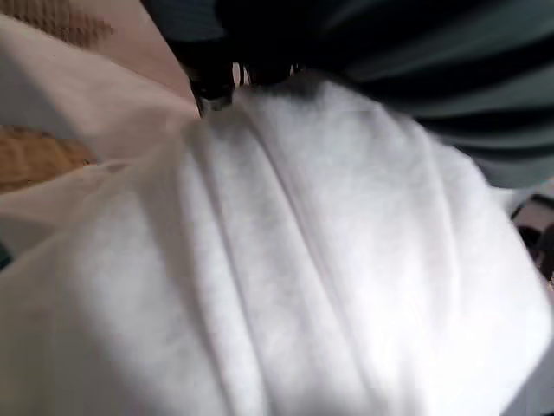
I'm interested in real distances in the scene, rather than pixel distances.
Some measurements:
[request] Could you work out the distance between the point at (56, 298) and the point at (345, 250)?
[reply] About 0.068 meters
[request] Find the distance between the point at (345, 250) and the camera.
[reply] About 0.065 meters
[request] I want to know how far the point at (56, 298) is from the camera.
[reply] About 0.062 meters
